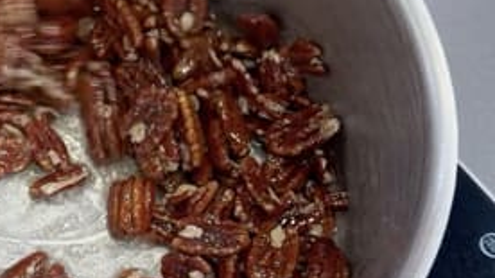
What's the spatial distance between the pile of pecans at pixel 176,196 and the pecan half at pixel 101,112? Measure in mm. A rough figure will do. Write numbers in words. Thirty-eight millimetres.
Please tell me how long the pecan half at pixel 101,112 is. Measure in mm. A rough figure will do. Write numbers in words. Thirty-two millimetres.
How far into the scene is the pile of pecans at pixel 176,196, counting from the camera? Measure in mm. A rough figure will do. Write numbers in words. Five hundred sixty-nine millimetres.
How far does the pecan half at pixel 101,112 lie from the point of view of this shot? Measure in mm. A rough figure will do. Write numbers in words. Five hundred seventy-nine millimetres.
